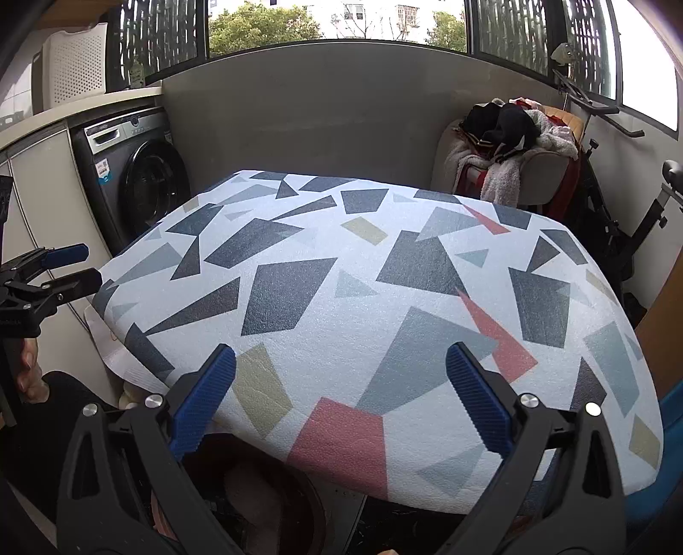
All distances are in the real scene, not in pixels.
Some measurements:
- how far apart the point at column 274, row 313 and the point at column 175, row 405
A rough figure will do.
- About 23 centimetres apart.
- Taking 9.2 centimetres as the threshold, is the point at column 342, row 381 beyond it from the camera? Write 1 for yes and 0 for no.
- 1
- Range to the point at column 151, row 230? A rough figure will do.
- Looks like 49 centimetres.
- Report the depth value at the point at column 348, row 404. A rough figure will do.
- 20 centimetres from the camera.
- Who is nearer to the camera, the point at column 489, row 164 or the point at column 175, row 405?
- The point at column 175, row 405 is nearer.
